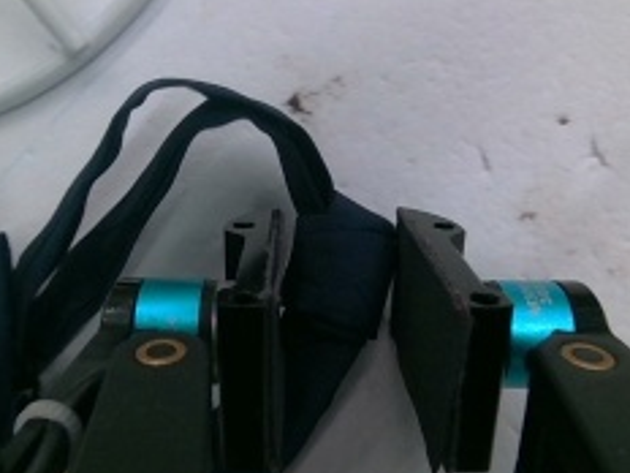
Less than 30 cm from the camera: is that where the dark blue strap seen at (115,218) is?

yes

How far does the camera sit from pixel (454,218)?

11.6 cm

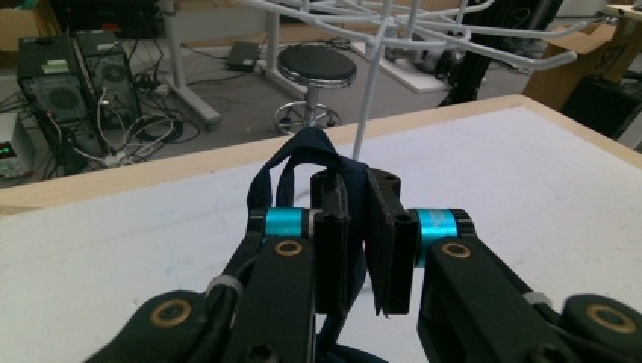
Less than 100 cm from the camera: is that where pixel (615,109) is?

no

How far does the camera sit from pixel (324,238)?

8.1 cm

